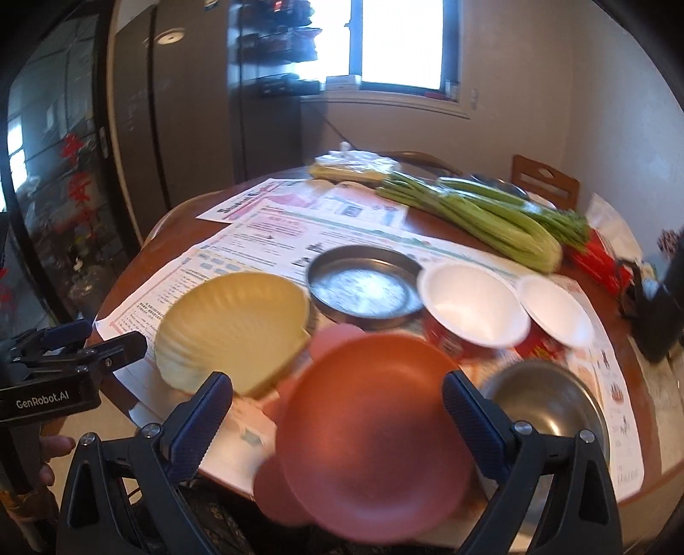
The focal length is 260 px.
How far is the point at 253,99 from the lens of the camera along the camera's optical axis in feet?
2.615

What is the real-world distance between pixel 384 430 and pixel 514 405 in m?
0.111

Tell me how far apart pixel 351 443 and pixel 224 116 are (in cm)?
104.0

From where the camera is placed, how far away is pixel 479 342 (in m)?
0.169

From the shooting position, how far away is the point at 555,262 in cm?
31.4

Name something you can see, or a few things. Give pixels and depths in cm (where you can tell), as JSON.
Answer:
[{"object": "bright window", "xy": [402, 43]}, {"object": "wooden chair", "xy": [545, 179], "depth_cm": 89.8}, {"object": "steel bowl", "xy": [552, 412], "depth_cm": 15.7}, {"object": "dark cabinet", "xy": [188, 107], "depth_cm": 70.7}, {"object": "shallow metal pan", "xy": [366, 284], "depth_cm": 30.0}, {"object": "round wooden table", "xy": [180, 222], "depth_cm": 43.9}]

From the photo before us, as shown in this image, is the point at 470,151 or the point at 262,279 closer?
the point at 262,279

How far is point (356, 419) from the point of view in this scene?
0.177 meters

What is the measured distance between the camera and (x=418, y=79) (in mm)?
1021

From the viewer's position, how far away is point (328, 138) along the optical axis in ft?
4.260

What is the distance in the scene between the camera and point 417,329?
9.69 inches

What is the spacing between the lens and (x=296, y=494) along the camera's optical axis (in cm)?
11.8

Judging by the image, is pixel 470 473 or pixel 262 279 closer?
pixel 470 473

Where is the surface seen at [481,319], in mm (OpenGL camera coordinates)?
(152, -22, -250)

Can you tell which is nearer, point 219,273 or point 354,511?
point 354,511

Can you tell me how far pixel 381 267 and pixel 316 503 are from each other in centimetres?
27.0

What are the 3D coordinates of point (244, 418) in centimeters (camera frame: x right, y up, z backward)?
(-7.2, -9.1, -17.5)

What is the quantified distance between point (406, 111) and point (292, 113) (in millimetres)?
600
